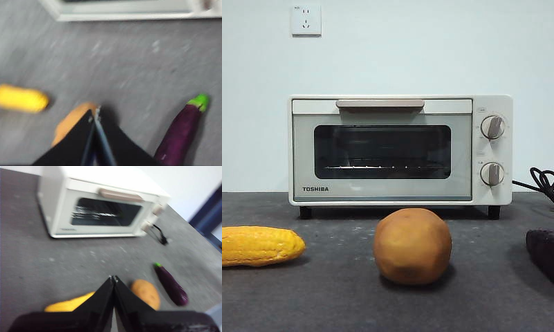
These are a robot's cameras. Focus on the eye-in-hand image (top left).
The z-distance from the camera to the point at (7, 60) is 0.62 m.
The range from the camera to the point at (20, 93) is 0.49 m.
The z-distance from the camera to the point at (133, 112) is 0.41 m.
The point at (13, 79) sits 0.57 m from the camera.
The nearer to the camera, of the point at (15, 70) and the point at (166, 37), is the point at (166, 37).
